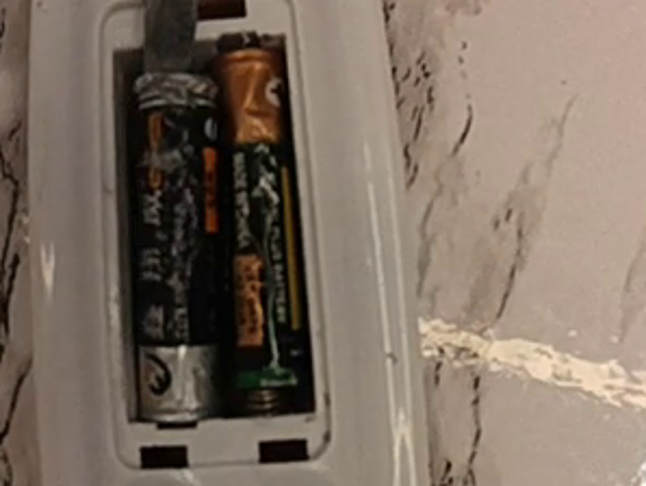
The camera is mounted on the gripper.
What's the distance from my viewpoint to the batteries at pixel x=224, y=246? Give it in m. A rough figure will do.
0.09 m

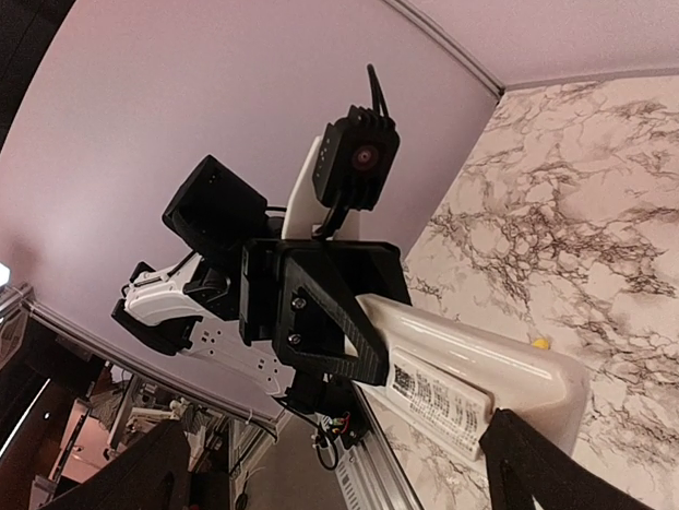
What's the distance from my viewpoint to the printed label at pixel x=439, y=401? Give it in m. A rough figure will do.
0.12 m

